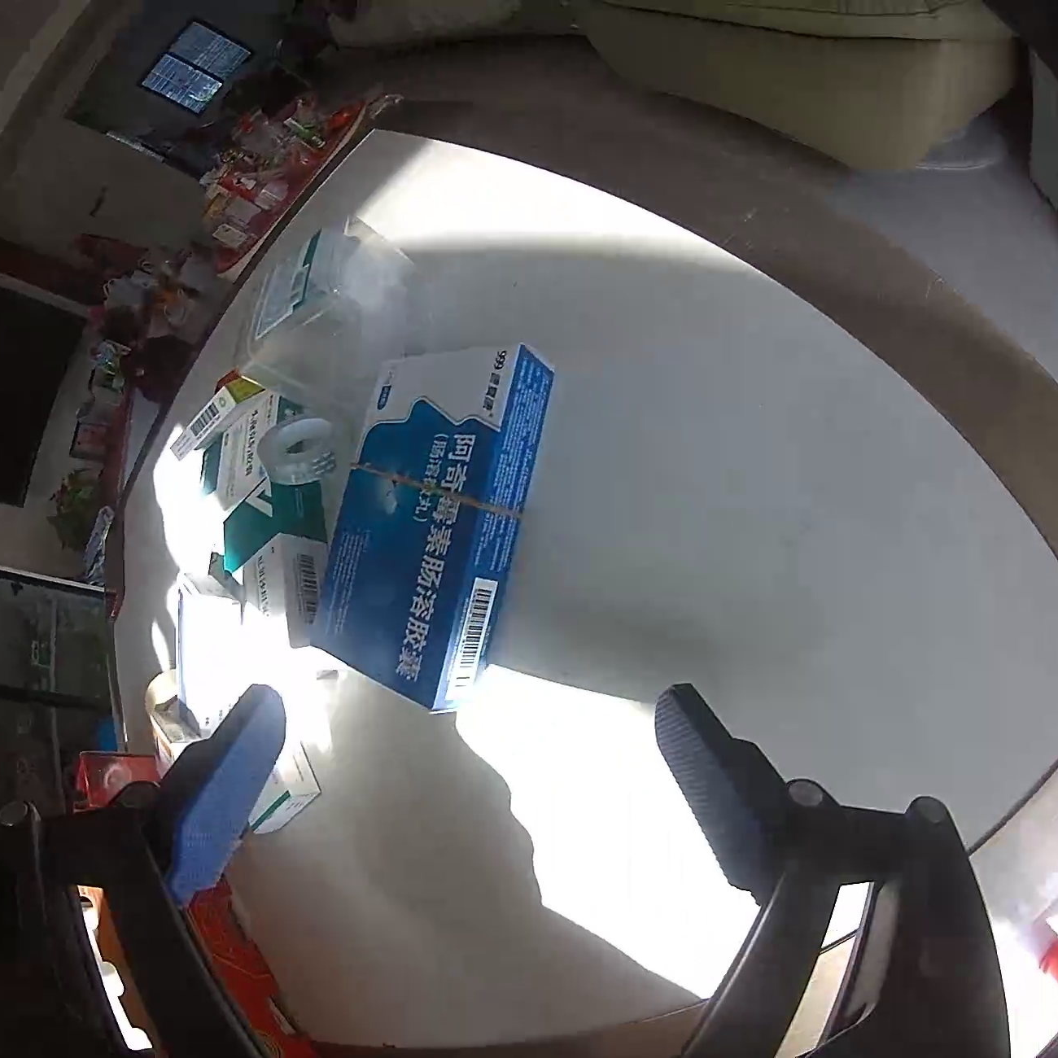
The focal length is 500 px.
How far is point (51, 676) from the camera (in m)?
1.15
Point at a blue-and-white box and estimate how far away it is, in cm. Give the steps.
Position in the image: (425, 534)
Opposite edges: (391, 688), (467, 349)
Size in pixels = √((467 - 391)² + (688 - 349)²) = 347 px
Actual size ≈ 12.3 cm
Depth = focal length × actual size / size in pixels = 500 × 12.3 / 347 = 17.7 cm
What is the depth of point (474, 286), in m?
0.22
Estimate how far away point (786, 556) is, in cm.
12.1
